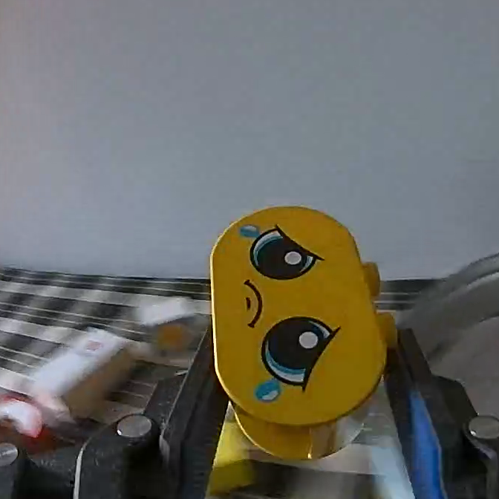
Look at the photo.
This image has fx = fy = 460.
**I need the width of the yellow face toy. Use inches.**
About 1.7 inches across.

